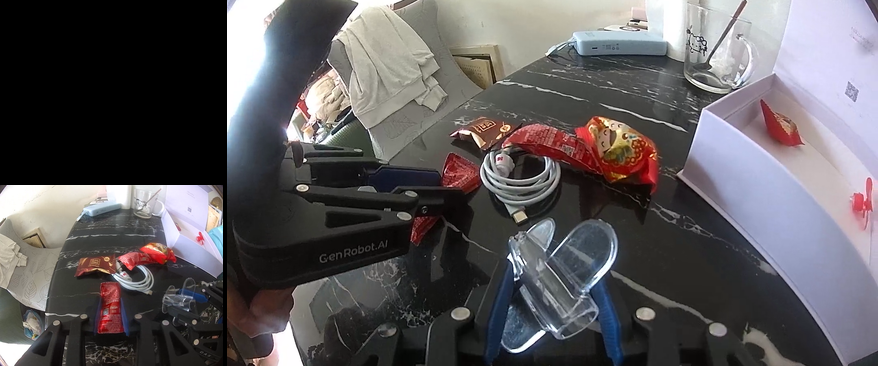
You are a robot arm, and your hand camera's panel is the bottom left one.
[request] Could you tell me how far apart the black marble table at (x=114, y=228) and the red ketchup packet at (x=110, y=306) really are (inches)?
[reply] 8.3 inches
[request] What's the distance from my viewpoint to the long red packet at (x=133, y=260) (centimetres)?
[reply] 13.9 centimetres
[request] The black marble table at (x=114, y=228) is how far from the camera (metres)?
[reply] 0.230 metres
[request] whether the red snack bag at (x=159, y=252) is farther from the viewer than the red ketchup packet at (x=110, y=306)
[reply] yes
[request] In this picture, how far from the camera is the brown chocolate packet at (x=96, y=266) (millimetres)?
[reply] 146 millimetres
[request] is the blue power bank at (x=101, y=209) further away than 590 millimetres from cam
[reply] no
